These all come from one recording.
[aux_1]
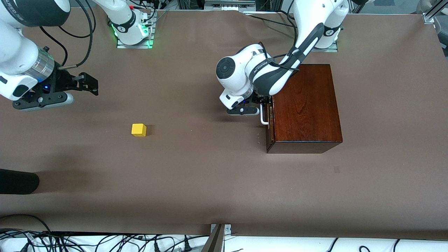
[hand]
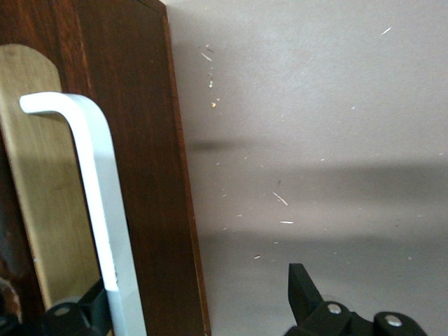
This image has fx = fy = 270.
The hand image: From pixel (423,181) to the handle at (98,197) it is 221 mm.
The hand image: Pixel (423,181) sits 202 mm from the camera.
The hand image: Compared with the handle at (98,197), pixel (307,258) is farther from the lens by 131 mm.
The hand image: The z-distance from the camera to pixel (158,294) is 209 mm.
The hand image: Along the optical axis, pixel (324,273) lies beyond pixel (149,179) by 35 mm.
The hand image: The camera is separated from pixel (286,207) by 243 mm.
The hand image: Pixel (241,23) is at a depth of 224 mm.
